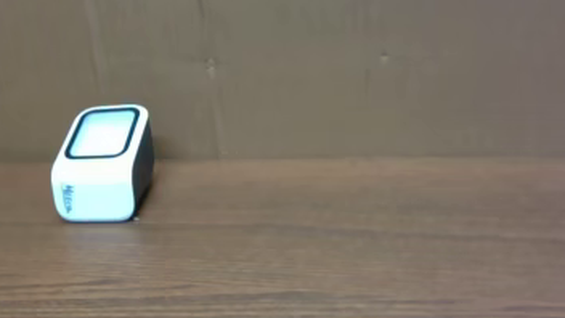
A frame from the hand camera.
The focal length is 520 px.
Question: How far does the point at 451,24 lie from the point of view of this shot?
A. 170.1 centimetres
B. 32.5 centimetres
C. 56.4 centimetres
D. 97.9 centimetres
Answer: C

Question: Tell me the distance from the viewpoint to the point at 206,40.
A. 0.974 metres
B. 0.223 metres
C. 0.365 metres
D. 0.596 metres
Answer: D

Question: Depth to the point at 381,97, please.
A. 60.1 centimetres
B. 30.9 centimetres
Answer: A

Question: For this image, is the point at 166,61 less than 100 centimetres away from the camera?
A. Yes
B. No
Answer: A

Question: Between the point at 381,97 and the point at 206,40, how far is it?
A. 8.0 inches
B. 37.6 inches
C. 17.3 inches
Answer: A

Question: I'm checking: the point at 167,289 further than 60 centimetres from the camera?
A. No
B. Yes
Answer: A

